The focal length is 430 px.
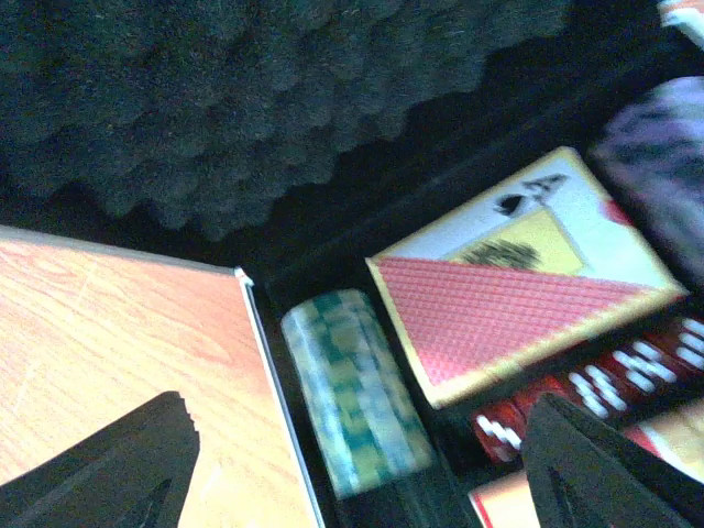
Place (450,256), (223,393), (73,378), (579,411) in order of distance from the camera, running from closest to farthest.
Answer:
1. (579,411)
2. (450,256)
3. (223,393)
4. (73,378)

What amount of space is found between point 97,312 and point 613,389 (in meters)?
0.295

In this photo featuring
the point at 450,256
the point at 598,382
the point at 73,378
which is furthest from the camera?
the point at 73,378

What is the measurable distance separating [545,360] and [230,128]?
0.127 meters

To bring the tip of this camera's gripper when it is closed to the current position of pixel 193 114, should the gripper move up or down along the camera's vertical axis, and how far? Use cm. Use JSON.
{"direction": "up", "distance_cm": 7.2}

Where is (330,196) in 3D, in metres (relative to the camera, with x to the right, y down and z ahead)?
(-0.009, -0.028, 0.181)

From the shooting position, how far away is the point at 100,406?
0.261 meters

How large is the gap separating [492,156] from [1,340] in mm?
369

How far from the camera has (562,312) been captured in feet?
0.479

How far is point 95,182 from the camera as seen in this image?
11.6 cm

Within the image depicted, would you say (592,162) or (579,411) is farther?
(592,162)

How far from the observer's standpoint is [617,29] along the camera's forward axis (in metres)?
0.147

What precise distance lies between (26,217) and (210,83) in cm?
5.9

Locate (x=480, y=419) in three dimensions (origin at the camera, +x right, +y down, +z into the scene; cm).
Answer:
(4.6, 5.6, 15.4)

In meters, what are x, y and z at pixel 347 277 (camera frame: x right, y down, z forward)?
(-0.002, 0.006, 0.186)

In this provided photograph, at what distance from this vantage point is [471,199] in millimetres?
173

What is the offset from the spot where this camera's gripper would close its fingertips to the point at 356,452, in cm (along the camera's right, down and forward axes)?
(0.0, 3.1, 5.1)

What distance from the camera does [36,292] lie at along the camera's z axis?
12.68 inches

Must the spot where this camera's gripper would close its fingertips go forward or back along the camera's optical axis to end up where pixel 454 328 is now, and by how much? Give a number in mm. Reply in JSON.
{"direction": "forward", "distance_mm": 64}

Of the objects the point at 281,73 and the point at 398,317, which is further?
the point at 398,317

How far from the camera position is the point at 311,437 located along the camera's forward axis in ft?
0.550

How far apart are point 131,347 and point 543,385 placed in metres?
0.233

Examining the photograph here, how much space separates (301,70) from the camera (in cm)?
11.3

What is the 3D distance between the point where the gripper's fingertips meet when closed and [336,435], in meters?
0.063

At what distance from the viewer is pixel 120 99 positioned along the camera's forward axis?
9.5cm

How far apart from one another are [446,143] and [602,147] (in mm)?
56
